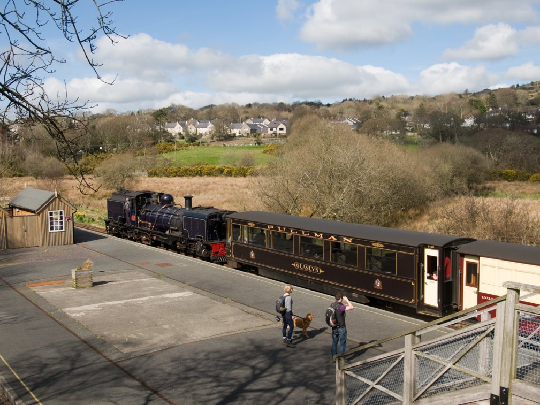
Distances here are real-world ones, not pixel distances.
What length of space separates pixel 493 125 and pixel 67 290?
75832 millimetres

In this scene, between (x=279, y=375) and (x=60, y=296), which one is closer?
(x=279, y=375)

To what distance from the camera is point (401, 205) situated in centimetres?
3331

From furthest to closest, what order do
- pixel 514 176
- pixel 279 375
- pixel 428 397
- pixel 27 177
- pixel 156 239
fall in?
pixel 27 177
pixel 514 176
pixel 156 239
pixel 279 375
pixel 428 397

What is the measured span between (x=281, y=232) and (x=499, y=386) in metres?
14.0

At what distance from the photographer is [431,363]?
24.4 ft

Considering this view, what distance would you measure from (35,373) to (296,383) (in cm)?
557

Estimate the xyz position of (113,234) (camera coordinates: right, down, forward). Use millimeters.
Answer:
(-10394, 2094, 32395)

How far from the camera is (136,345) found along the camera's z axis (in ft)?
39.6

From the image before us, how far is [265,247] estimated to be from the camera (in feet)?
65.7

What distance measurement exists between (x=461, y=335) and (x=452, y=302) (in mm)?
9121

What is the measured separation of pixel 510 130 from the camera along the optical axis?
229 ft

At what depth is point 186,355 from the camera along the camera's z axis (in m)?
11.4

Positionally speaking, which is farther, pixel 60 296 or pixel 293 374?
pixel 60 296

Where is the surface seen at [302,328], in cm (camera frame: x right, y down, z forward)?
(83, 324, 1262)

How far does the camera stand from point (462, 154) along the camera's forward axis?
4275cm

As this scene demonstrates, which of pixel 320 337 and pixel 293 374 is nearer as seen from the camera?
pixel 293 374

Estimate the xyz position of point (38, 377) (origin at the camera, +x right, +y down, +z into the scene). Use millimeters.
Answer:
(-4860, 3678, 10262)

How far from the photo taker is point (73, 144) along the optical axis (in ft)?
23.7

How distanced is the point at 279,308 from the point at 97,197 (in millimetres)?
47725

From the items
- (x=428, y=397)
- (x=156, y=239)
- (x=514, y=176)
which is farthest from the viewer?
(x=514, y=176)

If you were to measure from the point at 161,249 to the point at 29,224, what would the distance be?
7.27 m

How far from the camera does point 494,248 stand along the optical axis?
13.8 m
